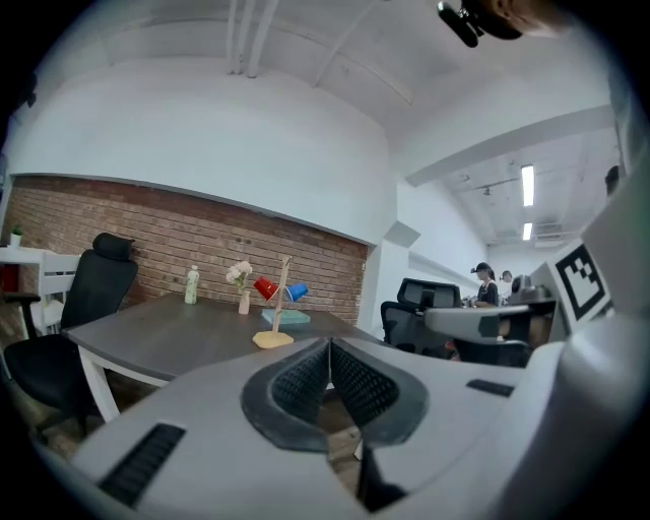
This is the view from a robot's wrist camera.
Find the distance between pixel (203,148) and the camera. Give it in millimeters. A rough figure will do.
757 mm
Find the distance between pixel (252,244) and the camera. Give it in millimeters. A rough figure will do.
1038 mm
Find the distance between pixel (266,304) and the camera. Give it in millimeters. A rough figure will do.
1054 mm
